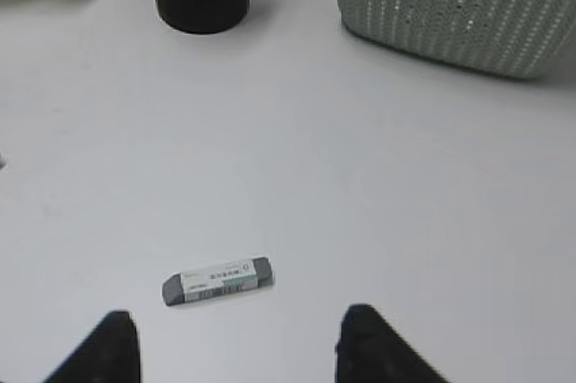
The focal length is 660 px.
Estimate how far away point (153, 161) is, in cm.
44.4
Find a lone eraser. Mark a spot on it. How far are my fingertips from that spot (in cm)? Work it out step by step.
Where the fingertips would meet: pixel (242, 362), depth ≈ 12.1 cm
Lone eraser: pixel (217, 281), depth ≈ 37.8 cm
Ahead = object depth − fingertip depth = 37.8 − 12.1 = 25.7 cm
Right of the fingertips ≈ -1.7 cm
Down from the fingertips ≈ 0.8 cm
Total distance = √(ahead² + right² + down²) = √(25.7² + (-1.7)² + 0.8²) = 25.8 cm
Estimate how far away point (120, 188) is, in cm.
42.9
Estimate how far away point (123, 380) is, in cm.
10.3
